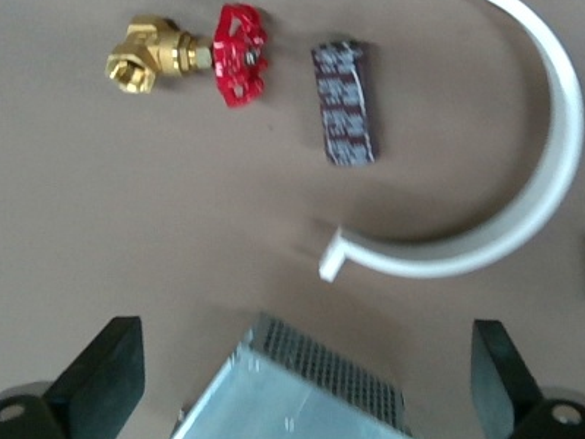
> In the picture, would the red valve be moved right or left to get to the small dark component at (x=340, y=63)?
right
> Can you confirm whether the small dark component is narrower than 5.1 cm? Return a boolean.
true
